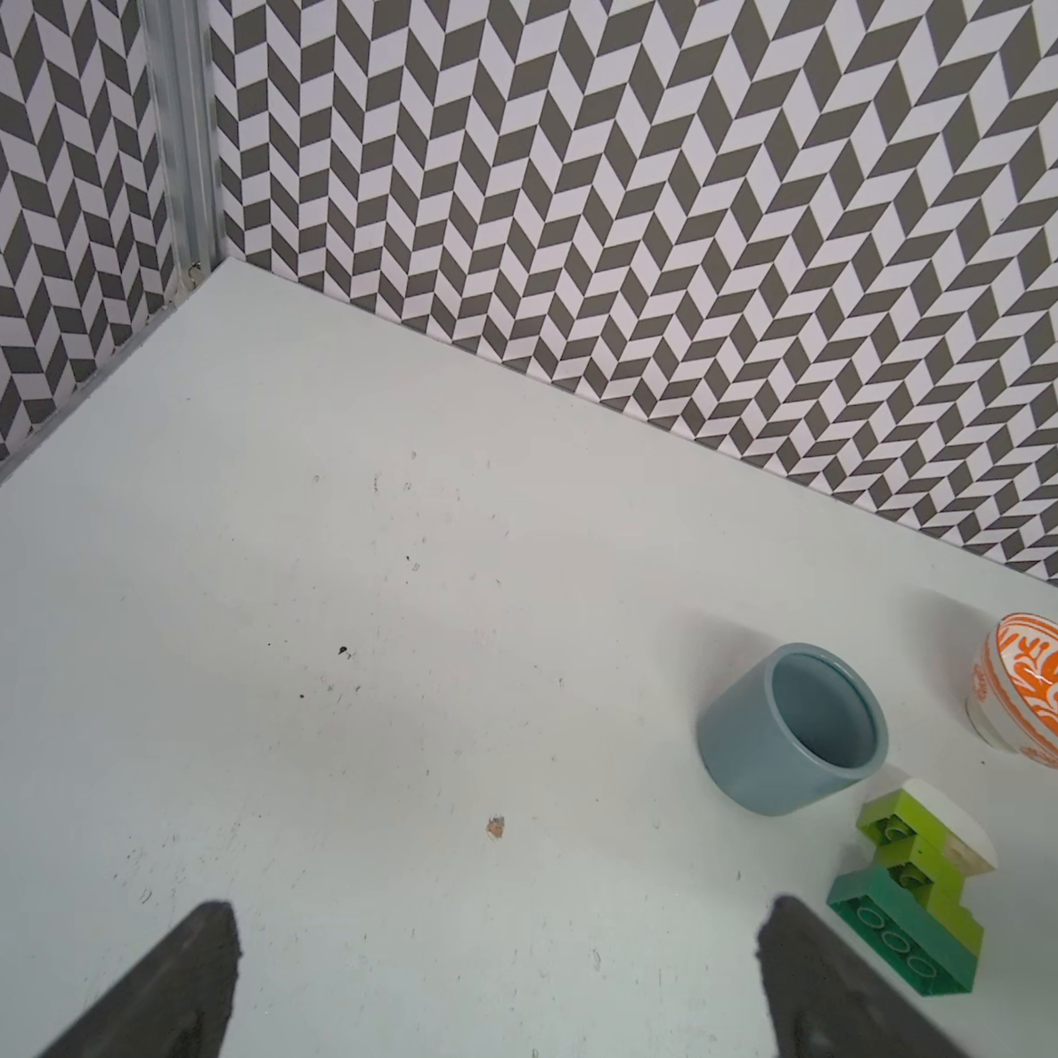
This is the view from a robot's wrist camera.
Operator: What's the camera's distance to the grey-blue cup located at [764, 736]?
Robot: 326 millimetres
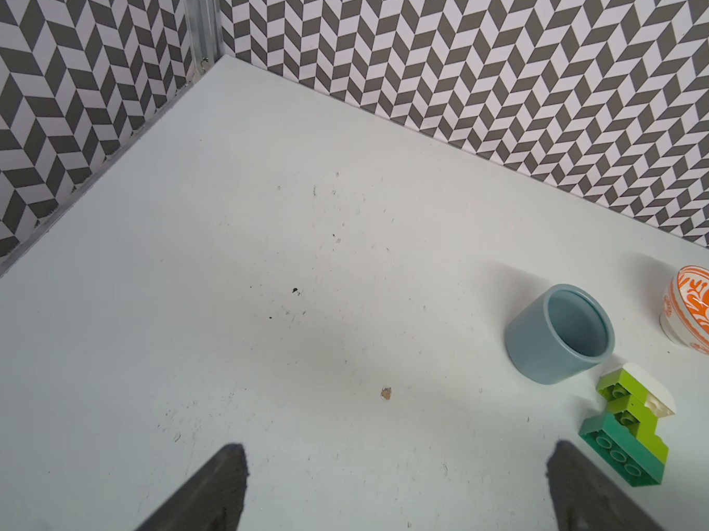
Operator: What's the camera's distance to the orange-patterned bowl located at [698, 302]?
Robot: 470 millimetres
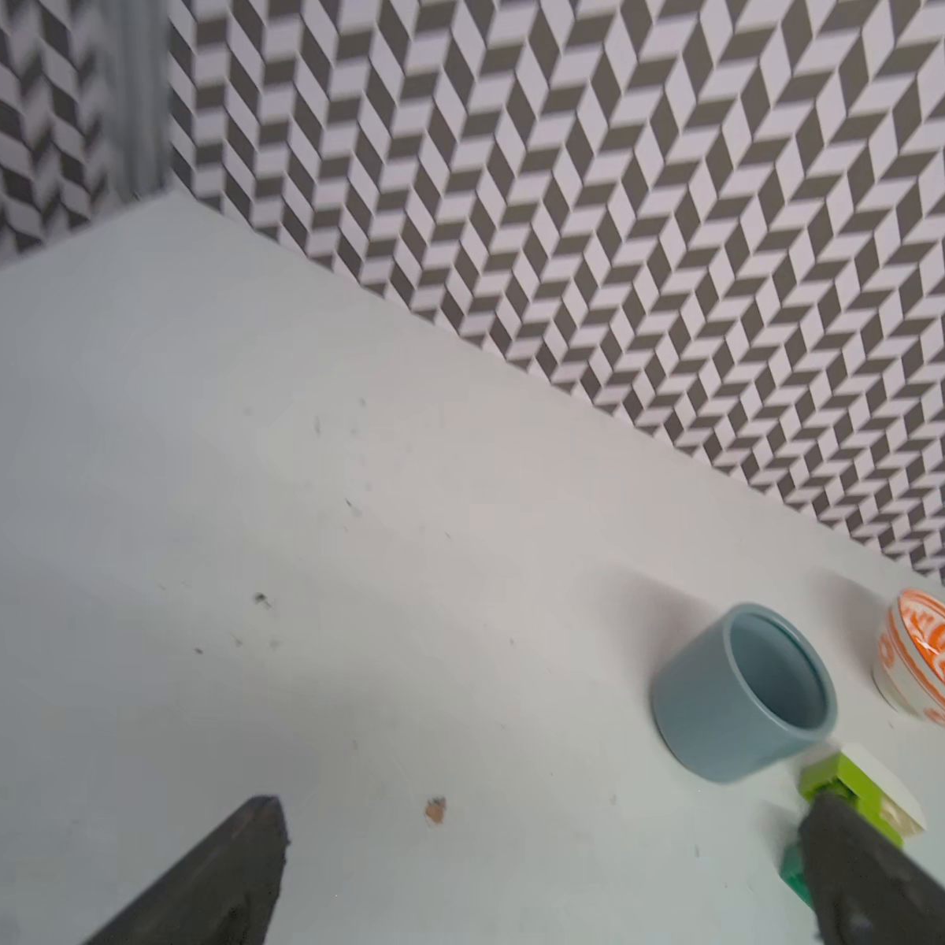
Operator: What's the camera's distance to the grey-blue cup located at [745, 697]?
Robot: 266 millimetres
